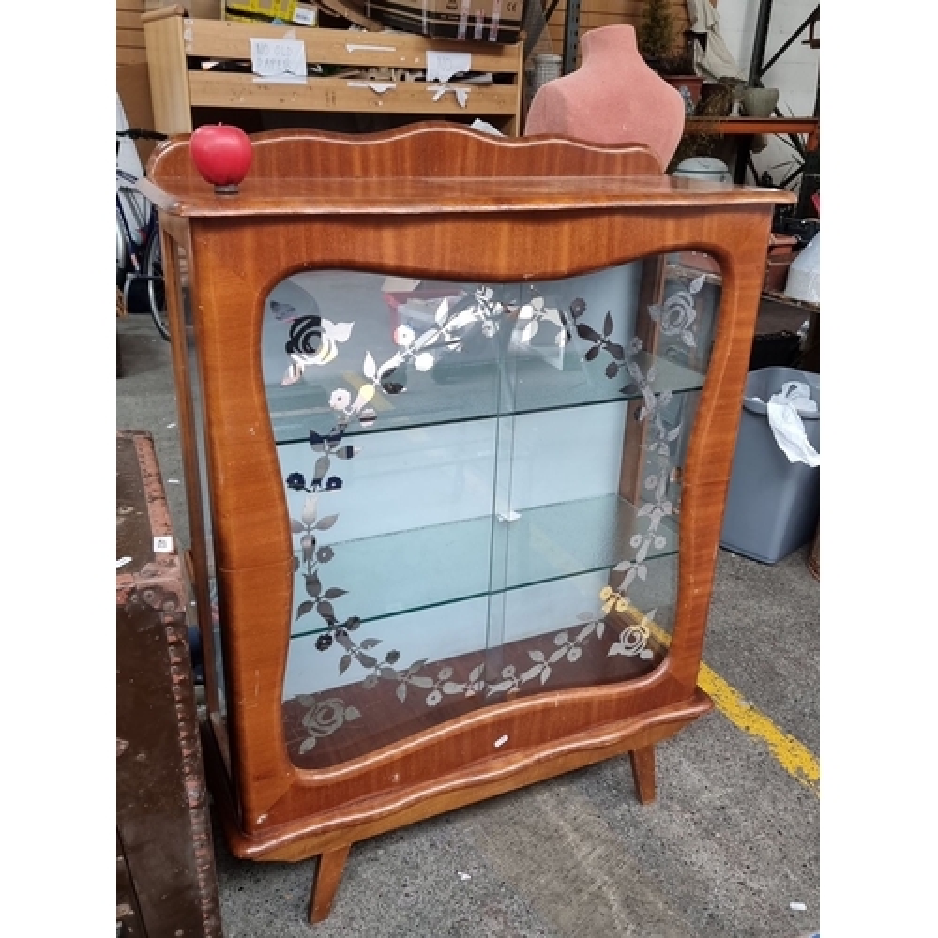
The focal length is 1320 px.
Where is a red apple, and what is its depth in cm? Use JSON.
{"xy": [222, 154], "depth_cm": 162.2}
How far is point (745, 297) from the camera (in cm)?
191.6
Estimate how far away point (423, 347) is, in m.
1.832
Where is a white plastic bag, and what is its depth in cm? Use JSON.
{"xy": [792, 423], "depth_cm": 280.3}
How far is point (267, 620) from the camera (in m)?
1.785
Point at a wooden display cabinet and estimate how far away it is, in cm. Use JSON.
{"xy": [451, 466], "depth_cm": 198.7}
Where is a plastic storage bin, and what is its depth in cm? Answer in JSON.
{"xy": [771, 477], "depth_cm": 290.1}
